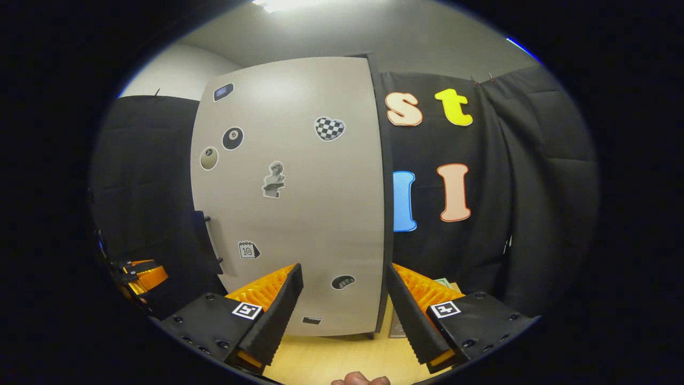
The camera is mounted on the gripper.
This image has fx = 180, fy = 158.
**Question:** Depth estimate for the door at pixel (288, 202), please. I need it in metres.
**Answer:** About 0.304 metres.

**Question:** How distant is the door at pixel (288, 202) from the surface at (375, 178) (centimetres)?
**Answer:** Somewhere around 16.4 centimetres.

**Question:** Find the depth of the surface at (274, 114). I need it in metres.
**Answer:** It's about 0.279 metres away.

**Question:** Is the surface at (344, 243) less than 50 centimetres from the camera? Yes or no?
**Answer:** yes

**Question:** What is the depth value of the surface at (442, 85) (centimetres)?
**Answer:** The camera is 68.6 centimetres from the surface at (442, 85).

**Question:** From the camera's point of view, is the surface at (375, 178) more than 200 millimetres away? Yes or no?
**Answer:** yes

